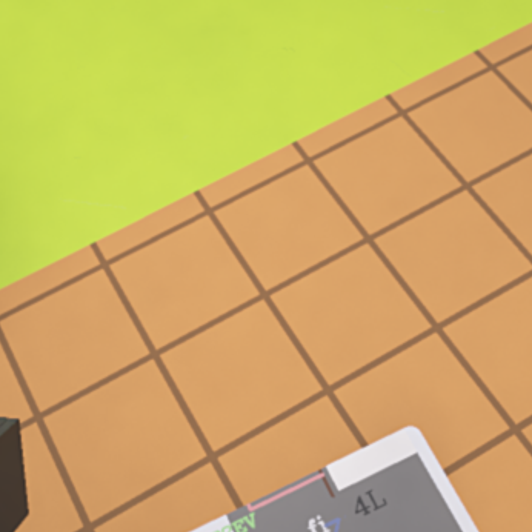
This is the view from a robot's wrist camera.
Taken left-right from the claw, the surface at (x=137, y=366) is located 5.7 centimetres to the left.
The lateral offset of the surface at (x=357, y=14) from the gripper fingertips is 1.4 centimetres to the right.
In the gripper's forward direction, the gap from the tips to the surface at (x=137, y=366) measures 9.6 centimetres.
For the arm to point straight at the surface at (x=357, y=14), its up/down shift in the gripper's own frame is 10.9 centimetres up.
